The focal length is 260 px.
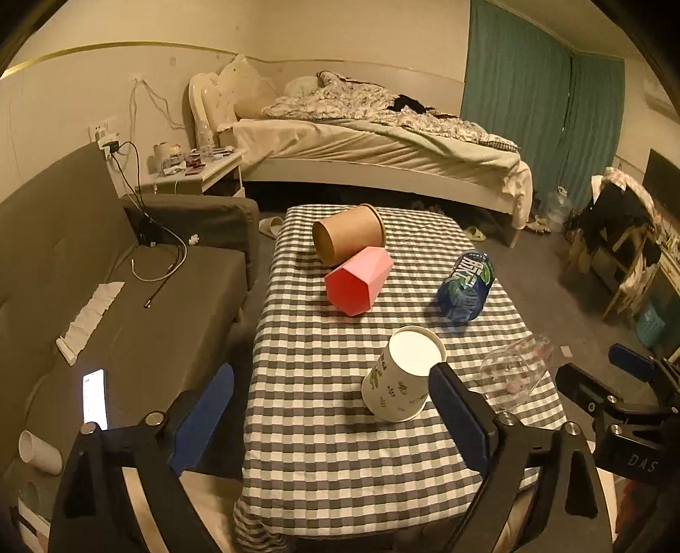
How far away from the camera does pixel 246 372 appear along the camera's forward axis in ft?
2.567

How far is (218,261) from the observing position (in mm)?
728

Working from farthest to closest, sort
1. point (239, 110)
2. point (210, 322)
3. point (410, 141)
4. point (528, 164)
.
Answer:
point (528, 164) > point (239, 110) > point (410, 141) > point (210, 322)

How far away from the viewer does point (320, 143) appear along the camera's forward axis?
51.54 inches

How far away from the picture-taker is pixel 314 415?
0.756 feet

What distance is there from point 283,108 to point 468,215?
146.9 cm

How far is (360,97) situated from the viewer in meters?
1.590

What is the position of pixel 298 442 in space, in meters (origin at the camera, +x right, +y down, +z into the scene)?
(-0.037, 0.154, 0.208)

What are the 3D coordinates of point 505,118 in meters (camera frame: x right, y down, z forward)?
(1.980, -1.918, 2.261)

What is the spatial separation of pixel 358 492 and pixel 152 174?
1.355 m

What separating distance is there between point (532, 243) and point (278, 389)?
7.299 feet

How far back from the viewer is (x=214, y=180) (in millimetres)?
1014

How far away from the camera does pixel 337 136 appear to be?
4.209 ft

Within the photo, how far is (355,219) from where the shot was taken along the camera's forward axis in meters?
0.383

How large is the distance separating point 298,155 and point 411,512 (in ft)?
4.960

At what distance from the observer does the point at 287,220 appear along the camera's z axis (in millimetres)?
520

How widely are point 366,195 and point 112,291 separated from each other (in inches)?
57.28

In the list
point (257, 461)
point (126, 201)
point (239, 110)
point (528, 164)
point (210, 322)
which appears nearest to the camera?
point (257, 461)

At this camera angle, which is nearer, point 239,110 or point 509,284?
point 509,284

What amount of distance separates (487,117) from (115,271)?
3516 mm

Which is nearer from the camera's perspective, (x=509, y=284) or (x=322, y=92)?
(x=509, y=284)

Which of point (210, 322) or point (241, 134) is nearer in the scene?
point (210, 322)

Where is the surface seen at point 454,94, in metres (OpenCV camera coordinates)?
(1.263, -1.996, 2.172)
